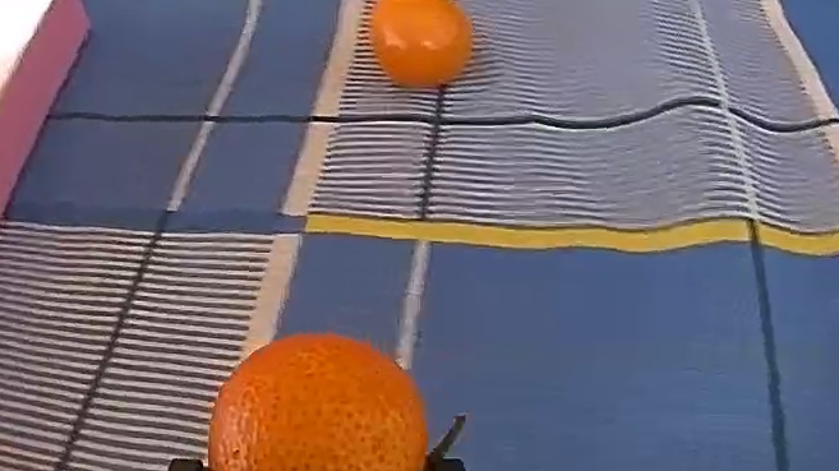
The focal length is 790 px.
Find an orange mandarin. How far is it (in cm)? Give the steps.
Position in the image: (319, 453)
Endpoints: (208, 455), (427, 455)
Size in pixels = 427 - 208 = 219 px
Real size ≈ 3.2 cm
Depth = focal length * real size / size in pixels = 790 * 3.2 / 219 = 11.5 cm
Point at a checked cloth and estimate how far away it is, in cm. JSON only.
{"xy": [779, 351], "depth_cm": 16.8}
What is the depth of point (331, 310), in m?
0.202
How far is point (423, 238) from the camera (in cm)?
21.2
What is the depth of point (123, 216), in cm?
24.0
